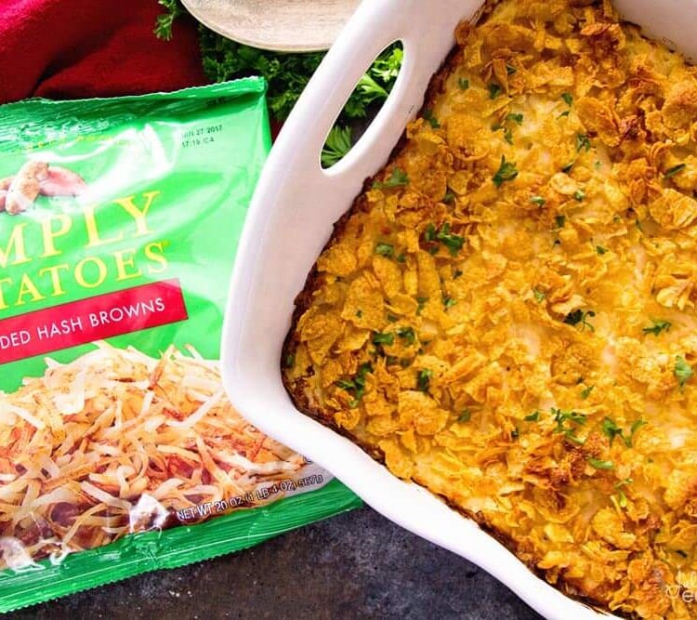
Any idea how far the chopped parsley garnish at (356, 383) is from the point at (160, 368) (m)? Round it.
Roughly 0.13 m.

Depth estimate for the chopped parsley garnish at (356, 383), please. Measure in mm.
Somewhere near 661 mm.

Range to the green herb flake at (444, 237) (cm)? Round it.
The green herb flake at (444, 237) sits about 66 cm away.

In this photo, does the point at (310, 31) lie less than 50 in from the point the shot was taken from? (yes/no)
yes

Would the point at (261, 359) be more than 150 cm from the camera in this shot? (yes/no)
no

